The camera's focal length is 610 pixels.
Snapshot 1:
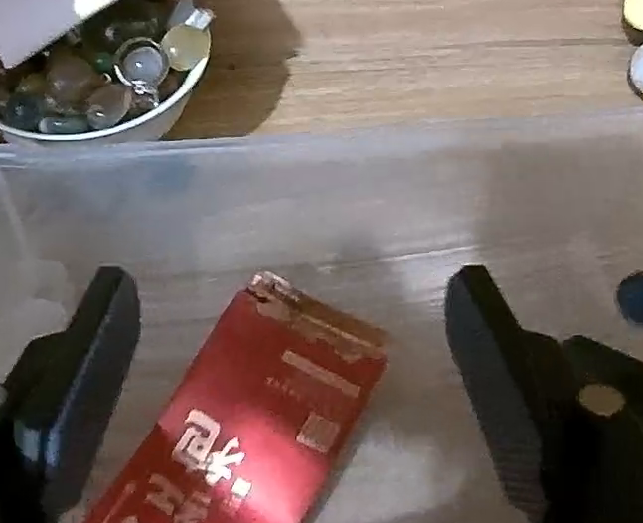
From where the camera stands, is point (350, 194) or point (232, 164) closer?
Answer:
Point (232, 164), by the look of it.
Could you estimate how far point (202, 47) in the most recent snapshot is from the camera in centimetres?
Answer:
Close to 23.4 centimetres.
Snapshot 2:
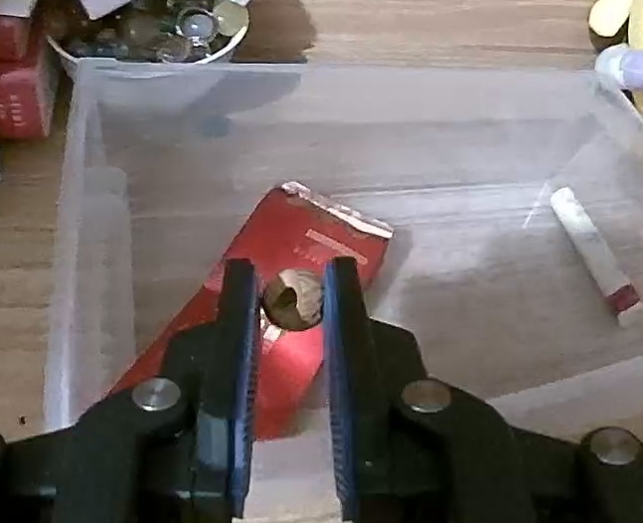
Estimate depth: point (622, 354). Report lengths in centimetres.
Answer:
Roughly 26.6 centimetres from the viewpoint.
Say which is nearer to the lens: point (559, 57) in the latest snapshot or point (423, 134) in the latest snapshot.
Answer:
Point (423, 134) in the latest snapshot, by the look of it.
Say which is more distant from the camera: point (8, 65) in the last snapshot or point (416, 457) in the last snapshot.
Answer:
That would be point (8, 65) in the last snapshot.
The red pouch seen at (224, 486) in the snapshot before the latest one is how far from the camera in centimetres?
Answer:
17.9 centimetres, roughly.
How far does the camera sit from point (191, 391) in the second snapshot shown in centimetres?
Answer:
The depth is 8.4 centimetres.
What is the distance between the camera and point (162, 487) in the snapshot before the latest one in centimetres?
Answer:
About 17.4 centimetres from the camera.
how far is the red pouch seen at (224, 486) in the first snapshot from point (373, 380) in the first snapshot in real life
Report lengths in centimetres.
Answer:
It's about 5.8 centimetres.
